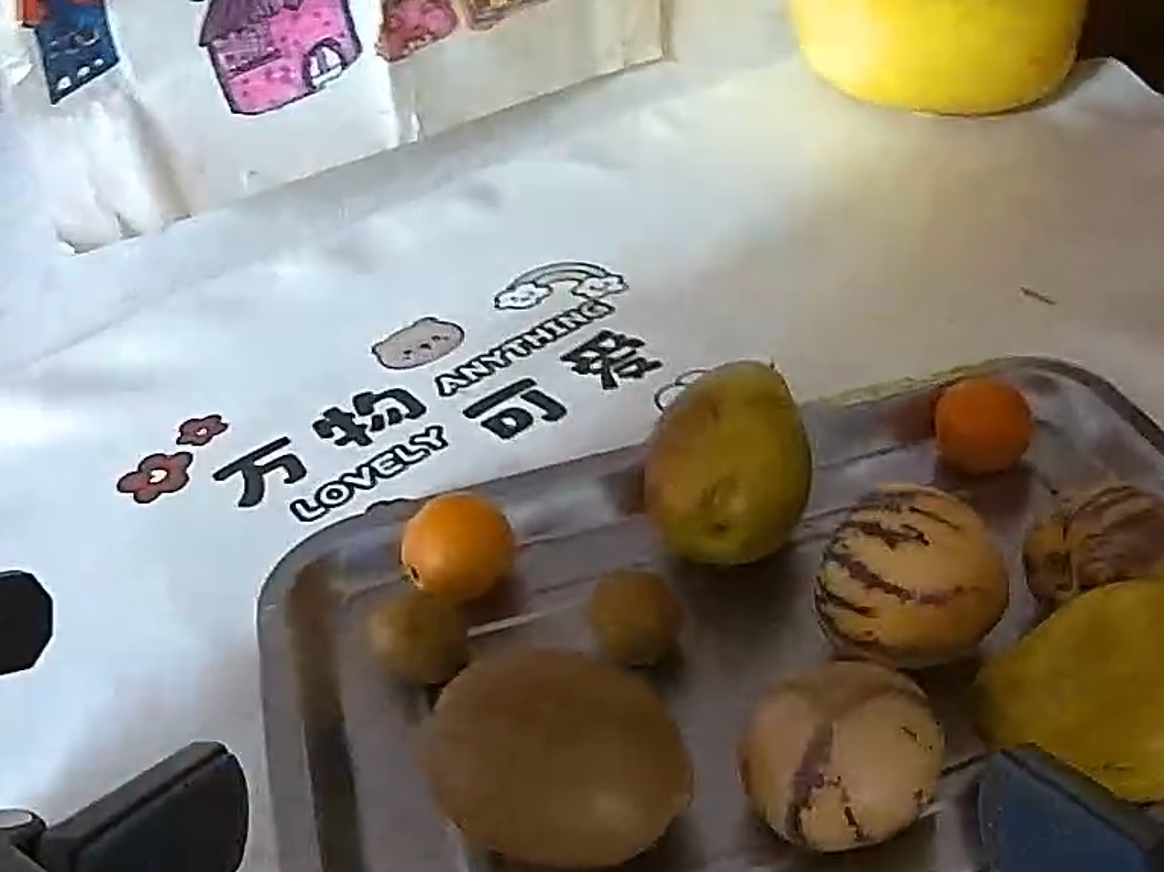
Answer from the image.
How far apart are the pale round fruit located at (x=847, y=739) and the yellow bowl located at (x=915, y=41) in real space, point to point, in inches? 17.4 inches.
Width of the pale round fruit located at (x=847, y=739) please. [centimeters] 4.8 centimeters.
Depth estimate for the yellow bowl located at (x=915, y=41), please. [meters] 0.562 meters.
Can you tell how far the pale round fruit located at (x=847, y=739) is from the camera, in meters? 0.252 meters.
